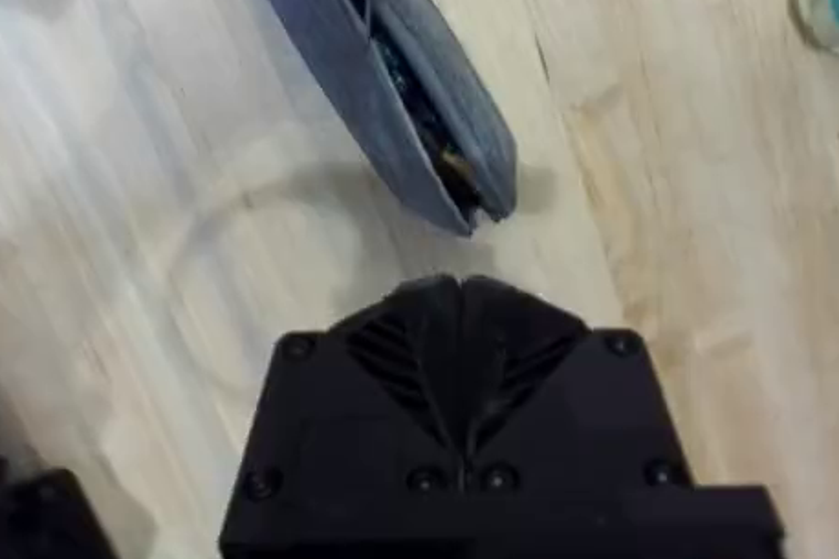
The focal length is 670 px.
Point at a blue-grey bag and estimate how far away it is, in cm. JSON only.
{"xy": [383, 76], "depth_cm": 33.4}
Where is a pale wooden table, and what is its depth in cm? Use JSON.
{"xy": [101, 165], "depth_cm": 40.7}
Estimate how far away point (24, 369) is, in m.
0.42
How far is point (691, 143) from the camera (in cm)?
46.7
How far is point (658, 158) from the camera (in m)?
0.46
